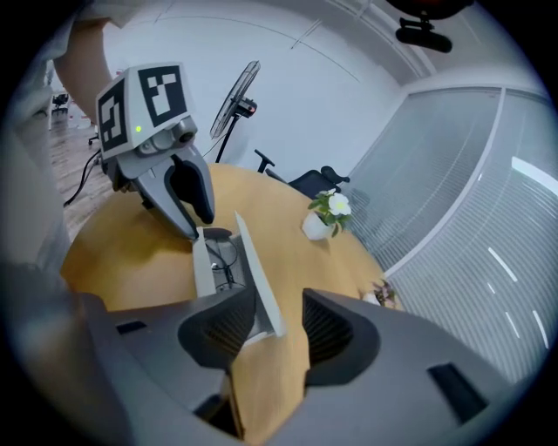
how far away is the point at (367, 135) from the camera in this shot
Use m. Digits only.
1.172
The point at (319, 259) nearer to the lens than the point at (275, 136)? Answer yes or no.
yes
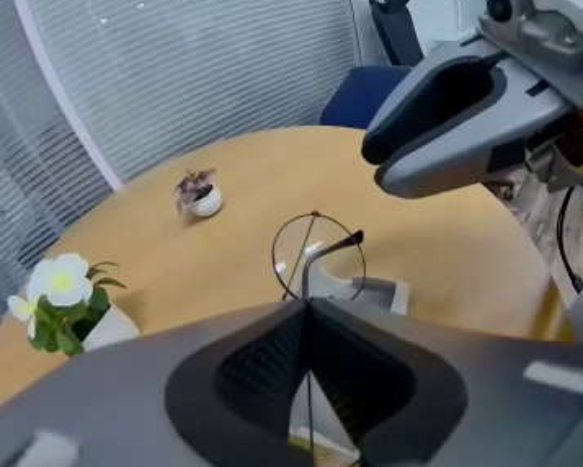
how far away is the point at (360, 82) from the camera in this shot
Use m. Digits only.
0.732
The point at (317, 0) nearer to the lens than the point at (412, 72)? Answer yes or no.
no
